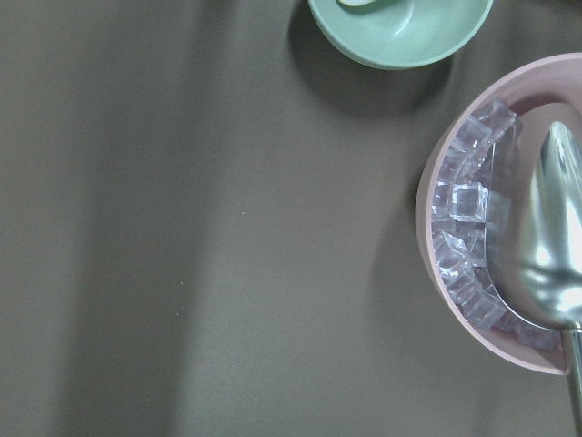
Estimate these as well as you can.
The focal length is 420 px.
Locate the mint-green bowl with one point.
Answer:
400,41
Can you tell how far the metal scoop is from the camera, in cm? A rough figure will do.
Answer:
26 centimeters.
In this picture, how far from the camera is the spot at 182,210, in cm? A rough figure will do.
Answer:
34 centimeters.
